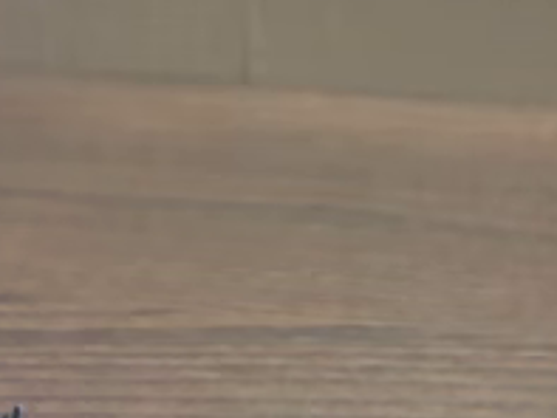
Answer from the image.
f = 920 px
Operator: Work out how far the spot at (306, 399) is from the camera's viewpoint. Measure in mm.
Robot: Roughly 377 mm.
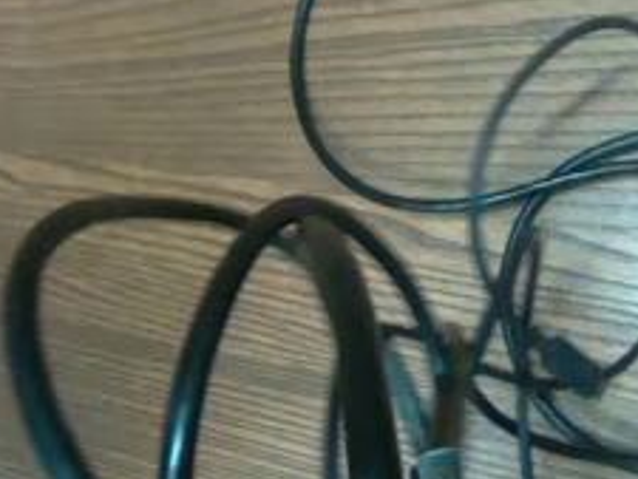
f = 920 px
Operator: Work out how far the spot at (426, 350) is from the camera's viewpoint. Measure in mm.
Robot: Roughly 351 mm.
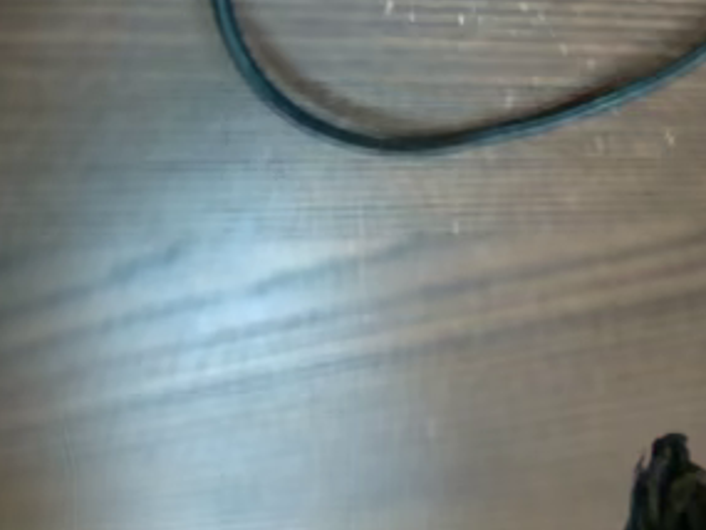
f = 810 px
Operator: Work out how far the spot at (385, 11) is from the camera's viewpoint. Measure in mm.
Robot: Roughly 205 mm.
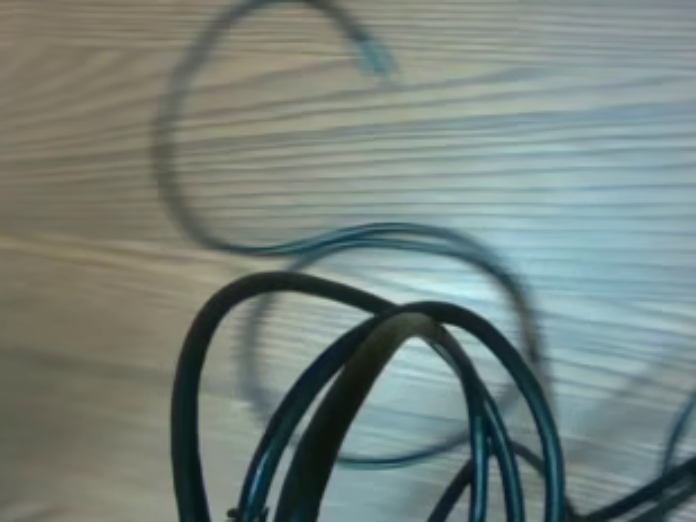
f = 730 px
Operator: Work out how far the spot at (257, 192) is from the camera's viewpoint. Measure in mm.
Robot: Roughly 424 mm.
